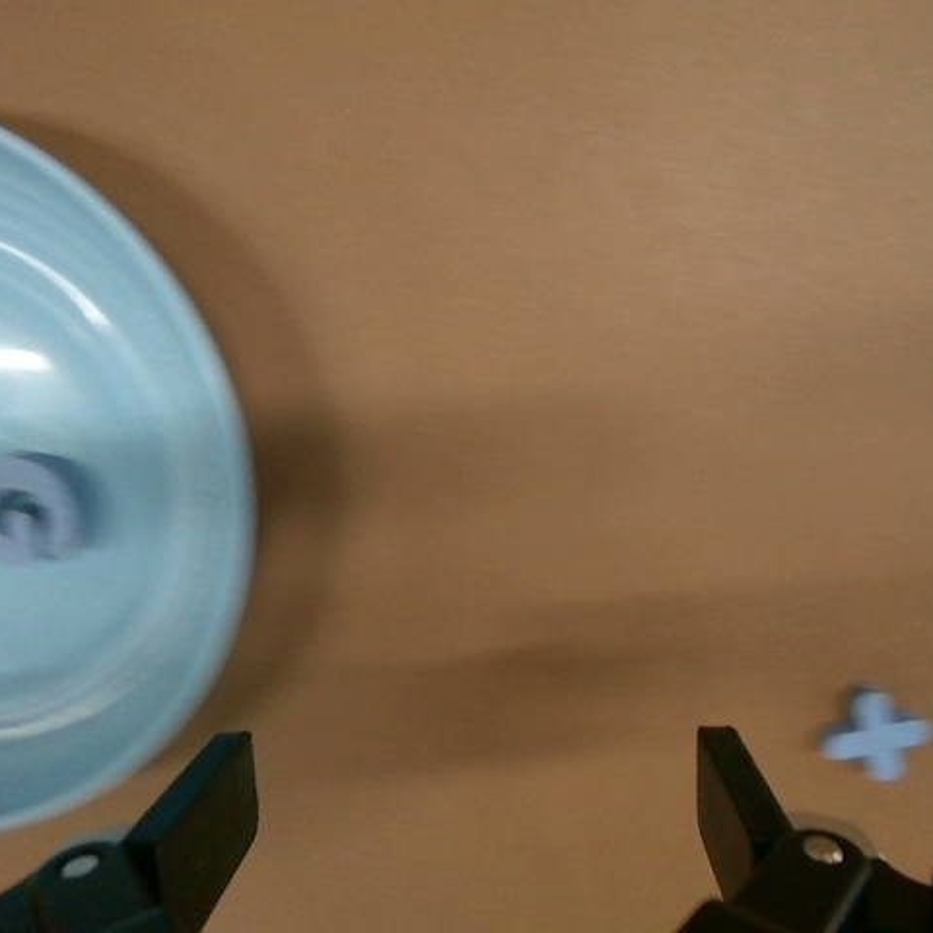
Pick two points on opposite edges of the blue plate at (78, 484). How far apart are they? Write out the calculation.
Actual size ≈ 16.2 cm
Edge pixels: (76, 177), (76, 801)
Size in pixels = 801 − 177 = 624 px
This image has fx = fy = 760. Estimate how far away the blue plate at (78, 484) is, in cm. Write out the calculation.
Distance from the camera = focal length × actual size ÷ size in pixels = 760 × 16.2 ÷ 624 = 19.7 cm
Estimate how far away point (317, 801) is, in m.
0.236
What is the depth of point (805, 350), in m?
0.211
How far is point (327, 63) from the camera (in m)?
0.197
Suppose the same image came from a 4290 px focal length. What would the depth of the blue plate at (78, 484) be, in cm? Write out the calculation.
Distance from the camera = focal length × actual size ÷ size in pixels = 4290 × 16.2 ÷ 624 = 111.4 cm
